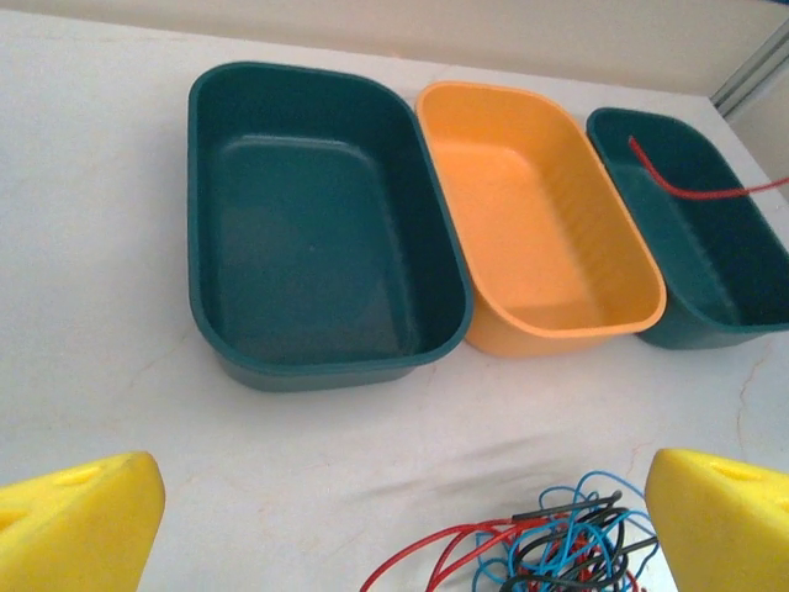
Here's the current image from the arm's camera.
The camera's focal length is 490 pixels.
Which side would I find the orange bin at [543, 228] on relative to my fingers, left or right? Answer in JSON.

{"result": "right"}

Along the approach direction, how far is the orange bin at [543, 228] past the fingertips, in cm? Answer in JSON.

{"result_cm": 35.7}

